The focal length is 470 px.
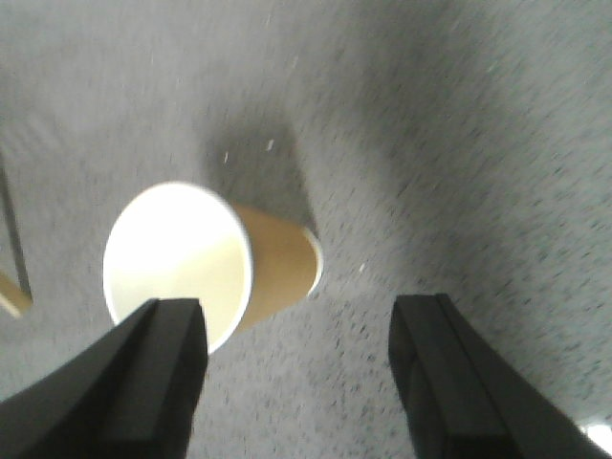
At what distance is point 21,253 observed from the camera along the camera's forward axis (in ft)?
1.537

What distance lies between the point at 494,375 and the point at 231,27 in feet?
1.196

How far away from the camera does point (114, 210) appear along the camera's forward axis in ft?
1.390

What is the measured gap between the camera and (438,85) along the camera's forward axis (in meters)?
0.314

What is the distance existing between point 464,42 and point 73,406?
0.312 m

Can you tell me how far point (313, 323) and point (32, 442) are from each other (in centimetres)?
28.2

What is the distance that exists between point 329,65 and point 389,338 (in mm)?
273

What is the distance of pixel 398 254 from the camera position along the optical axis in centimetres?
31.4

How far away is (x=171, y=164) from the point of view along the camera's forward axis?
402mm

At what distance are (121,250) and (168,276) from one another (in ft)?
0.093

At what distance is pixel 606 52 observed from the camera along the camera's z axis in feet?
0.901

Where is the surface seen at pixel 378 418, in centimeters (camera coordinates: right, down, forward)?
(5.6, 13.5, 31.0)

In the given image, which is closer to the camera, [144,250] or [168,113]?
[144,250]

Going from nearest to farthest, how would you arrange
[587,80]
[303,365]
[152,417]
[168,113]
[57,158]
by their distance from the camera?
[152,417] → [587,80] → [303,365] → [168,113] → [57,158]

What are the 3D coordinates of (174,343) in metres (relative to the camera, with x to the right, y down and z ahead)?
(-0.023, 0.026, 0.094)

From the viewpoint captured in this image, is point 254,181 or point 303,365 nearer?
point 303,365

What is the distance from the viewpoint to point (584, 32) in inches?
11.04

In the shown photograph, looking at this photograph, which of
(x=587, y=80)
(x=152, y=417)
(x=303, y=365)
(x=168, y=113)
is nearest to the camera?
(x=152, y=417)

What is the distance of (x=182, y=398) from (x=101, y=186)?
380 mm

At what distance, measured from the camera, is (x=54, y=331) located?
1.445 ft

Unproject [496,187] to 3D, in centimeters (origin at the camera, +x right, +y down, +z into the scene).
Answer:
(12.6, -1.4, 29.3)

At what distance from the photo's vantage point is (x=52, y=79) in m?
0.476

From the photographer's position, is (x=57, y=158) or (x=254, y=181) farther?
(x=57, y=158)
